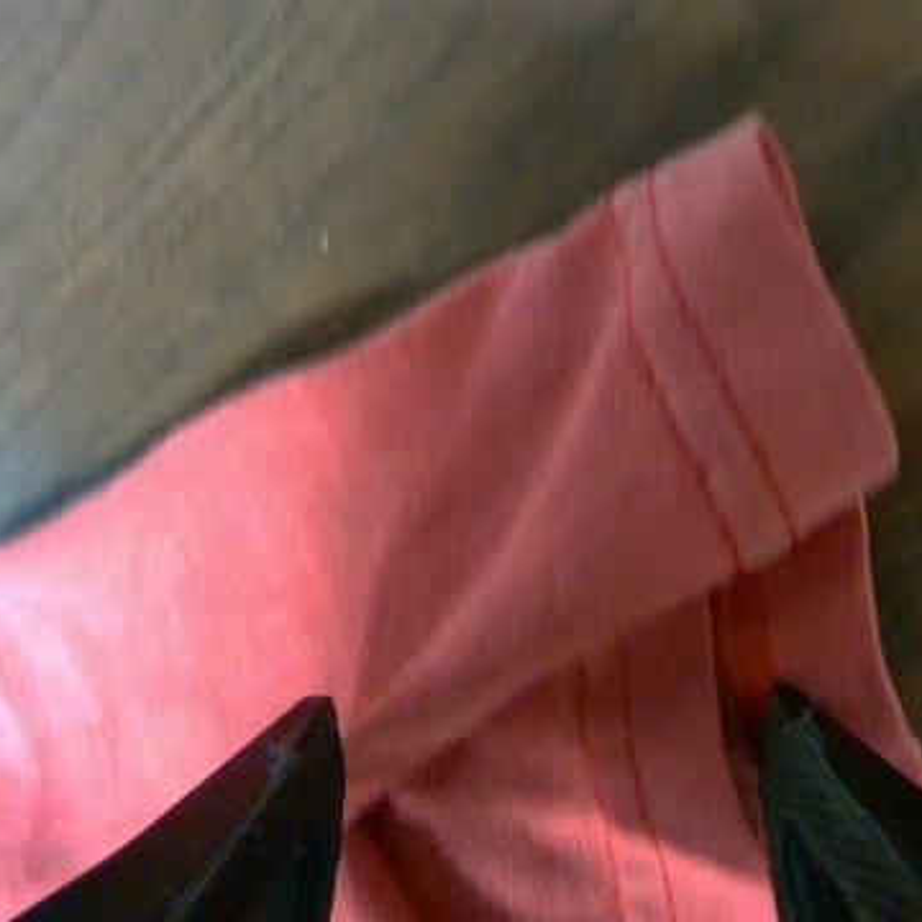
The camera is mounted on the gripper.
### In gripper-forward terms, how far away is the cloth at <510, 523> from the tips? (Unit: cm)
1.8

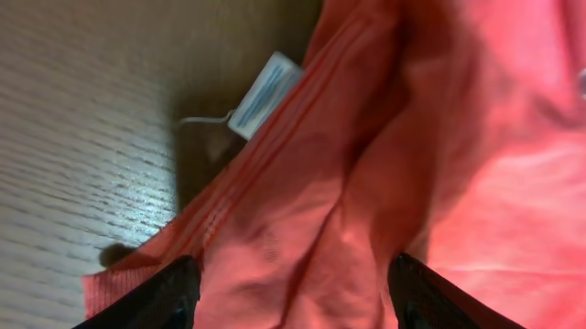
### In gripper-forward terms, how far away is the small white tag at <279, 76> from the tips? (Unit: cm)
4.4

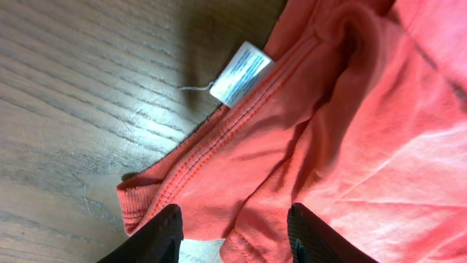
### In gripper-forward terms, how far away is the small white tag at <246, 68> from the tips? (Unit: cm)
5.4

